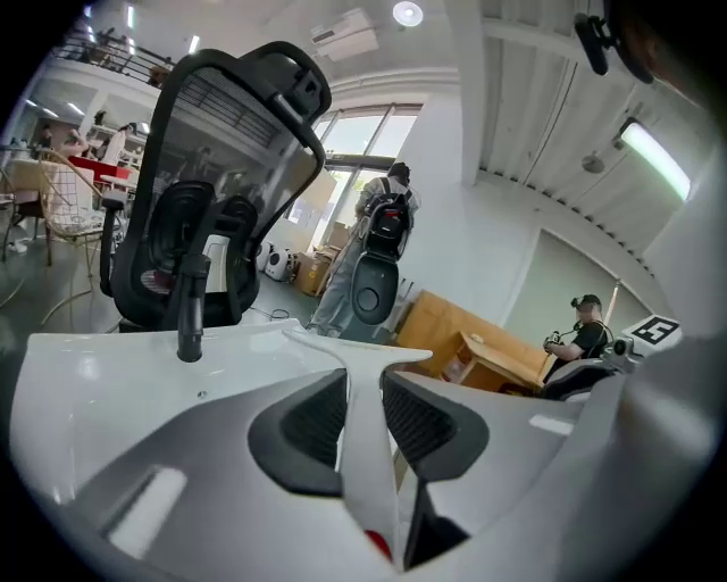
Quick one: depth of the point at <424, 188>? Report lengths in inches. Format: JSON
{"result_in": 91.0}
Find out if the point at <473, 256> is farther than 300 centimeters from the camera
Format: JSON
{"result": false}
